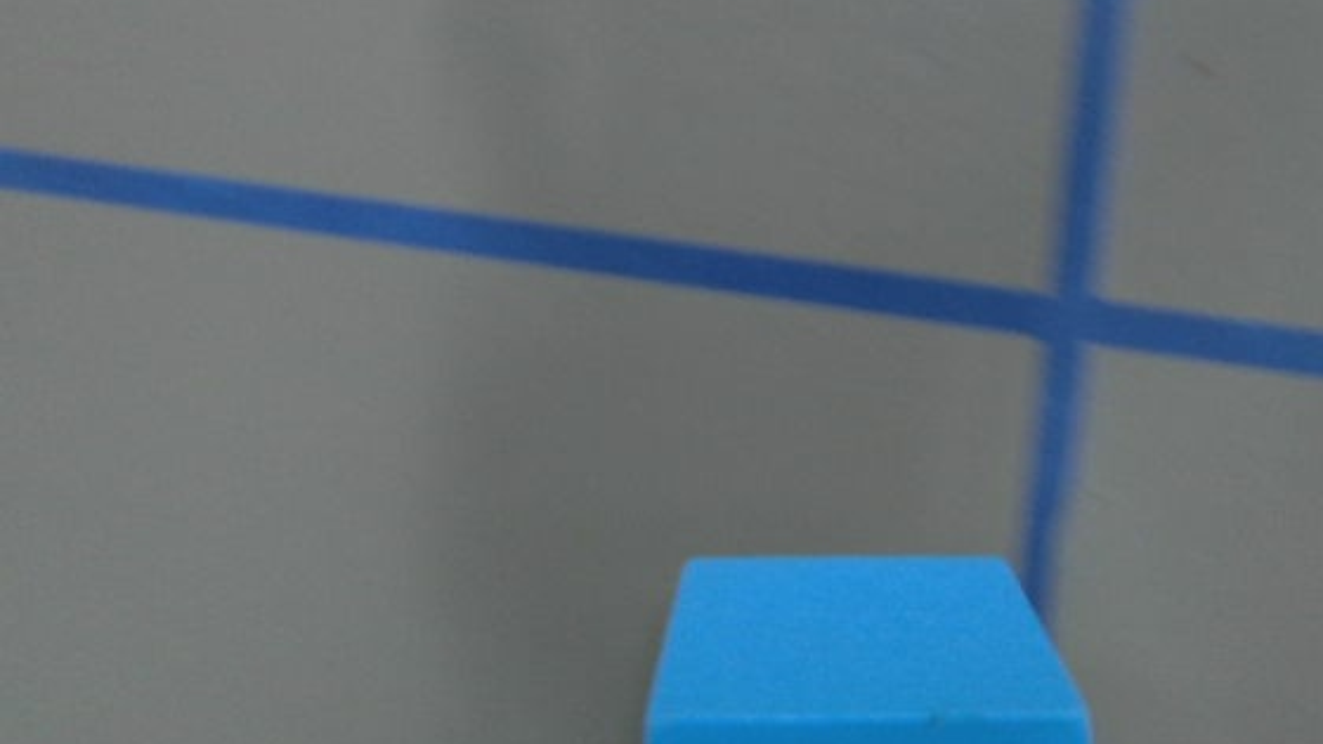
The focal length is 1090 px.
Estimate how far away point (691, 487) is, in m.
0.260
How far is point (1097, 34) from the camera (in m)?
0.239
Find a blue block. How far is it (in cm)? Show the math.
Location: (811, 674)
Endpoints: (657, 675), (1069, 675)
Size in pixels = 1069 - 657 = 412 px
Real size: about 4.9 cm
Distance from the camera = focal length * real size / size in pixels = 1090 * 4.9 / 412 = 13.0 cm
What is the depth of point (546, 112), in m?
0.255
